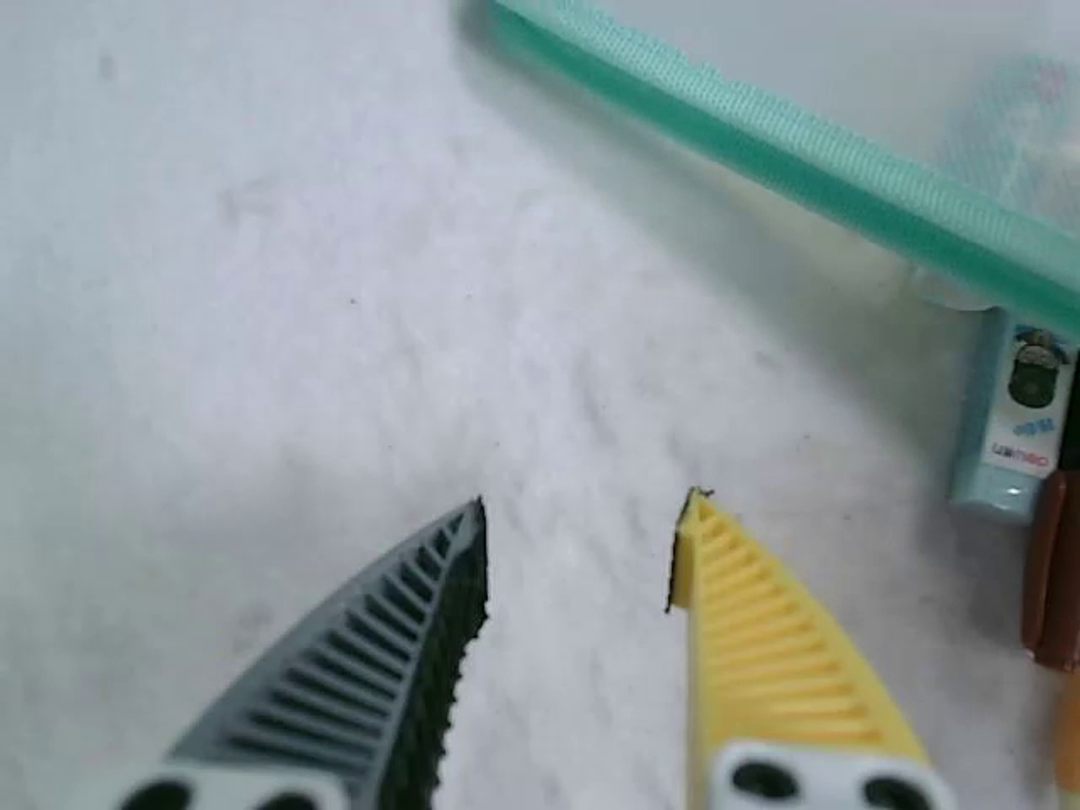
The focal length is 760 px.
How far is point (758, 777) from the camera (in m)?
0.076
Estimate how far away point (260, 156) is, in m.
0.210
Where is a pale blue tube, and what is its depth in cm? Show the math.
Location: (1018, 414)
Endpoints: (995, 508), (1032, 326)
Span in the image = sqrt((1032 - 995)**2 + (508 - 326)**2) = 186 px
Actual span ~ 4.3 cm
Distance from the camera = focal length * actual span / span in the image = 760 * 4.3 / 186 = 17.6 cm
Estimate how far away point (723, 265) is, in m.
0.196
